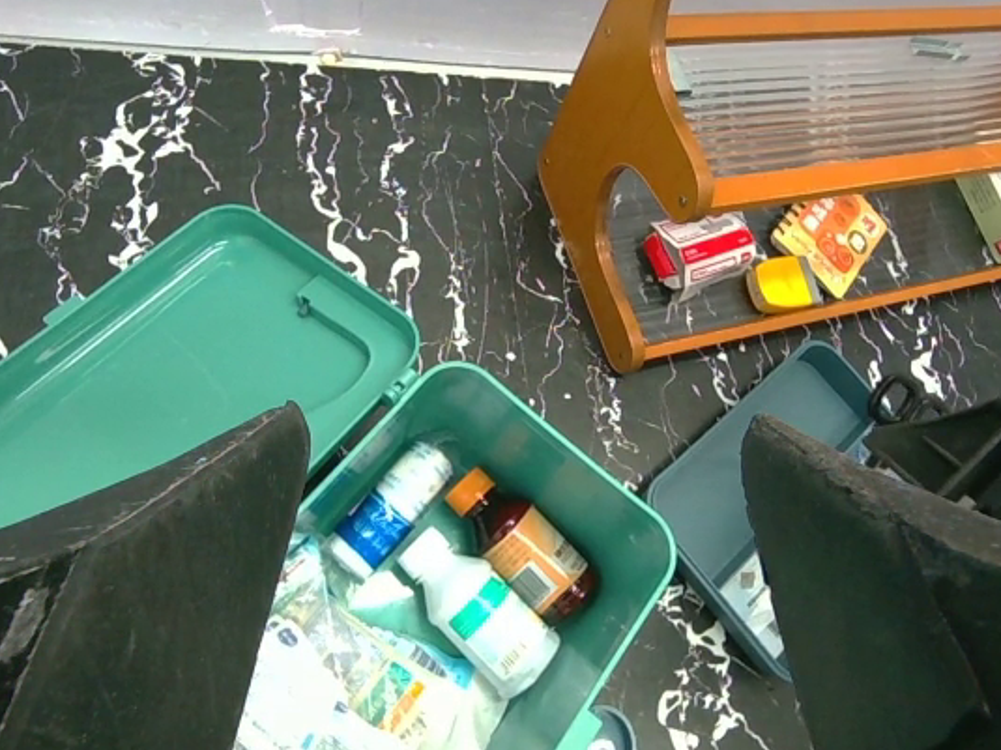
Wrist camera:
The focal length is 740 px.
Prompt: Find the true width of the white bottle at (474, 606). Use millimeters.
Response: Roughly 42 millimeters.

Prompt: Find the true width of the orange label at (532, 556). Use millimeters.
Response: Roughly 44 millimeters.

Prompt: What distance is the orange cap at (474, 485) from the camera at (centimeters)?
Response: It's about 43.4 centimeters away.

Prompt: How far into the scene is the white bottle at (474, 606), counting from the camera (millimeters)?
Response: 399 millimeters, roughly.

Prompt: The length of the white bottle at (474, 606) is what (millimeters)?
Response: around 98 millimeters

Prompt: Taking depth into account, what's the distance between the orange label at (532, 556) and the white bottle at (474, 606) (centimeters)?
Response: Approximately 4.3 centimeters.

